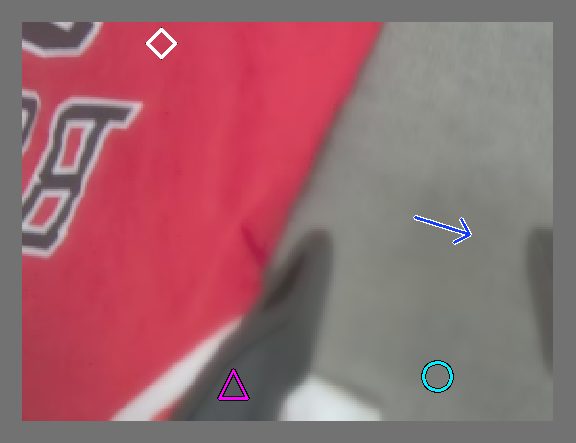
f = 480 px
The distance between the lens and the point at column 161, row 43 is 20.3 centimetres.
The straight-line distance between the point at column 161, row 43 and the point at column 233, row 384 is 16.3 centimetres.
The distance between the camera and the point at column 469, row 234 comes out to 16.2 centimetres.
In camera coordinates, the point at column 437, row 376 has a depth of 16.1 centimetres.
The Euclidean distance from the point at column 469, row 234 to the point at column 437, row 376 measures 5.0 centimetres.
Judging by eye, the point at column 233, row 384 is 7.5 centimetres from the camera.
